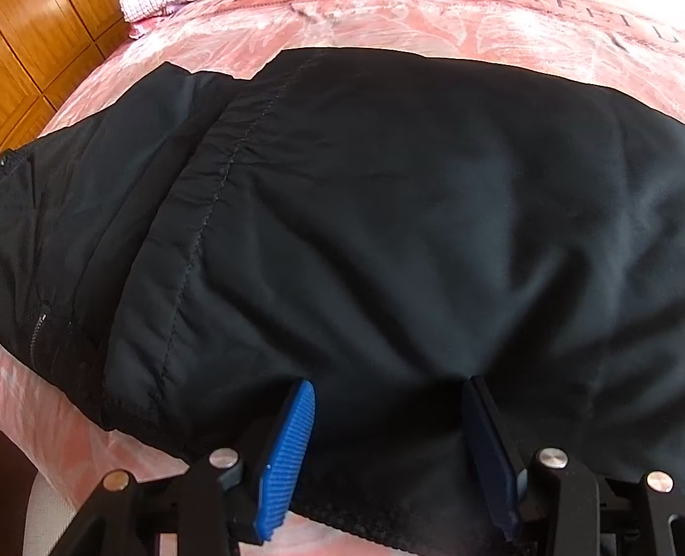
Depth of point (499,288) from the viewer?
0.112 meters

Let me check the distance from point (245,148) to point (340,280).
0.077 meters

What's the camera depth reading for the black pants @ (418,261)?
0.119 meters

